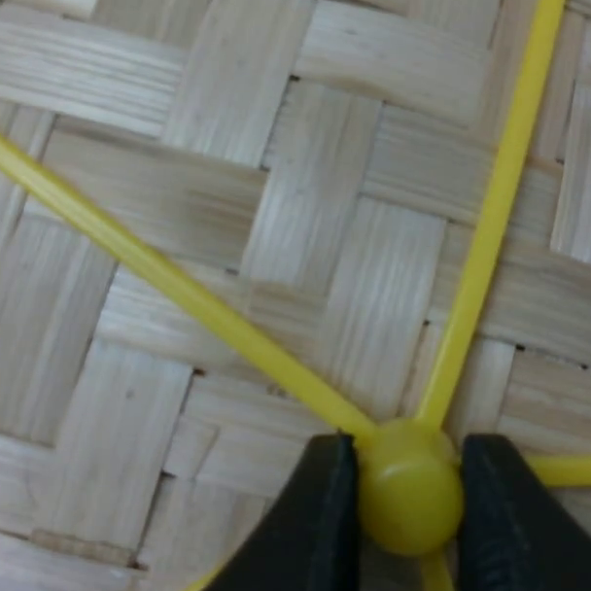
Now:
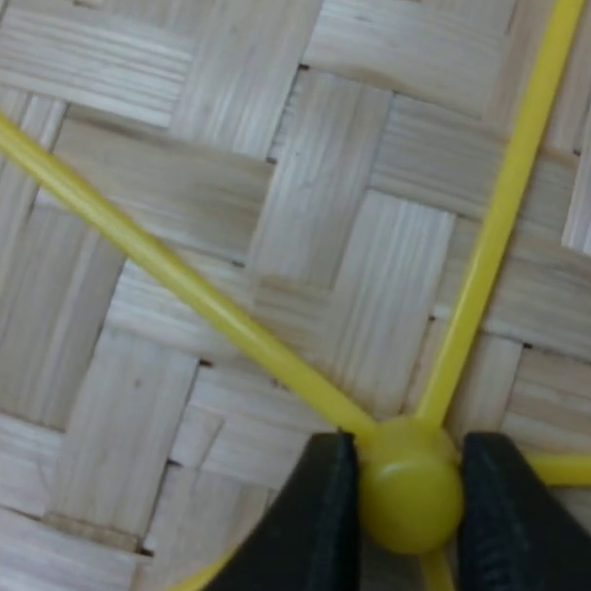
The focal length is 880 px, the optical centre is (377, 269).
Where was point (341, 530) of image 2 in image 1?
on the gripper
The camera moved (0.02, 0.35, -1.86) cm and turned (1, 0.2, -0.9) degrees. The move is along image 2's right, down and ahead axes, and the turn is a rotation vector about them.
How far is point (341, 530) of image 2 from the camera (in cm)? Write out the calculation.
In image 1: it moves with the camera, so can't triangulate
Estimated depth: about 9.2 cm
